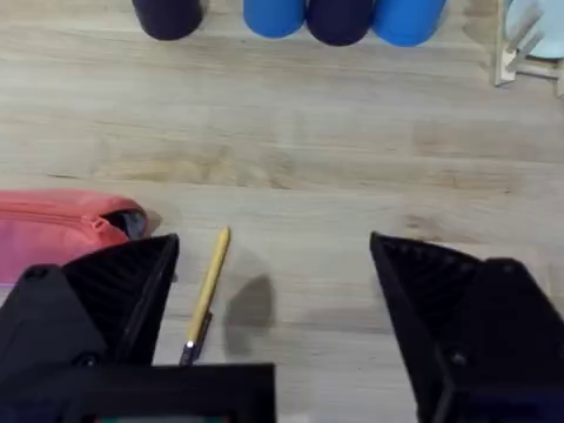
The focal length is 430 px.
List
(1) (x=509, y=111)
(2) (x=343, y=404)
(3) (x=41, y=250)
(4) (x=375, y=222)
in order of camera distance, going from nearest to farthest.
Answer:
(3) (x=41, y=250) < (2) (x=343, y=404) < (4) (x=375, y=222) < (1) (x=509, y=111)

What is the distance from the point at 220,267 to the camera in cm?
41.3

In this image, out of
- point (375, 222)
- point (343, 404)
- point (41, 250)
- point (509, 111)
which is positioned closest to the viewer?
point (41, 250)

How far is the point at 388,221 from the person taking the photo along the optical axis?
434mm

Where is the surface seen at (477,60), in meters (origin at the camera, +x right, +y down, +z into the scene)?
(0.221, -0.171, 0.490)

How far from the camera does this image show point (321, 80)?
18.84 inches

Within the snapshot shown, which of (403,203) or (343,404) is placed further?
(403,203)

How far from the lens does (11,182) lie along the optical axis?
1.432 ft

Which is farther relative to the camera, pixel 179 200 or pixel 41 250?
pixel 179 200

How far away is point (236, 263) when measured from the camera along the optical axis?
418 millimetres

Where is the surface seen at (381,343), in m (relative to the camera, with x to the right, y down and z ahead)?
(0.091, 0.122, 0.401)

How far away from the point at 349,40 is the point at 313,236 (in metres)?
0.231

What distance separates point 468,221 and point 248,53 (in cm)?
29.9

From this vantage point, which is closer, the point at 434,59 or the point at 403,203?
the point at 403,203

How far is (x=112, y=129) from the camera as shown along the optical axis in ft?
1.498

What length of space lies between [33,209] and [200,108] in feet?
0.657

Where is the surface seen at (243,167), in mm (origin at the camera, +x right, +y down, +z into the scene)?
(-40, -46, 447)

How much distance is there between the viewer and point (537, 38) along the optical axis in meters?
0.418

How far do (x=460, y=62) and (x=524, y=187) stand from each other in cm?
15.6

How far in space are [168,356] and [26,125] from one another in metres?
0.293

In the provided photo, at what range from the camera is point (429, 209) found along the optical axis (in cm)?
43.8

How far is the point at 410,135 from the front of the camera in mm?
461

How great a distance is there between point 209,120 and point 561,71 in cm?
38.5
